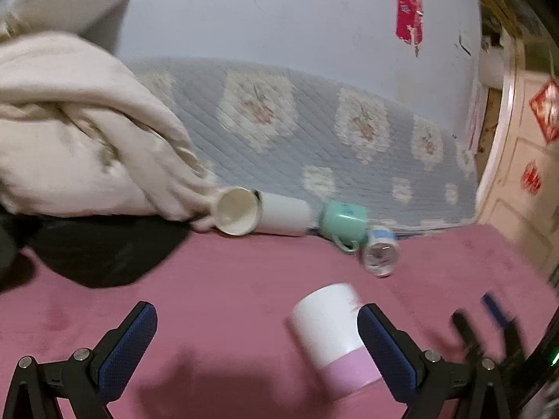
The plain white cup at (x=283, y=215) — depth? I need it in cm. 42.8 cm
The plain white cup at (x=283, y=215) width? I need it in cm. 7.2 cm
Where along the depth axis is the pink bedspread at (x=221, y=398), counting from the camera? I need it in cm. 17.4 cm
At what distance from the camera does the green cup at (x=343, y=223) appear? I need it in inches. 17.8 in
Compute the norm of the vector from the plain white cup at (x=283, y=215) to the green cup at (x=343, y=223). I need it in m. 0.128 m
